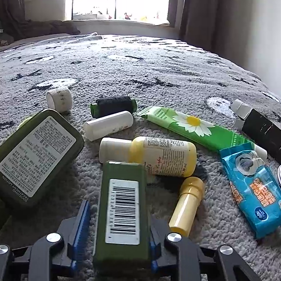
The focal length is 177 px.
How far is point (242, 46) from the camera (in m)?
1.024
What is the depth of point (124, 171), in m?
0.104
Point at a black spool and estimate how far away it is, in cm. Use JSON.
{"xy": [114, 105], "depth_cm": 19.6}
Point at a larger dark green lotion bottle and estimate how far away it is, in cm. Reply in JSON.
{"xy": [31, 159], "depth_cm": 11.0}
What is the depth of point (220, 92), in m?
0.308
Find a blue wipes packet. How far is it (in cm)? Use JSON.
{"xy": [254, 190], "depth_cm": 12.1}
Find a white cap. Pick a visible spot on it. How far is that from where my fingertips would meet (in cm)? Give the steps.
Where the fingertips would meet: at (114, 206), depth ≈ 13.1 cm
White cap: at (114, 150), depth ≈ 14.5 cm
Forward = object depth - fingertip depth = 14.5 - 13.1 = 1.4 cm
Right of the fingertips ≈ 0.0 cm
Down from the fingertips ≈ -4.2 cm
Straight-line distance = √(forward² + right² + down²) = √(1.4² + 0.0² + (-4.2)²) = 4.4 cm
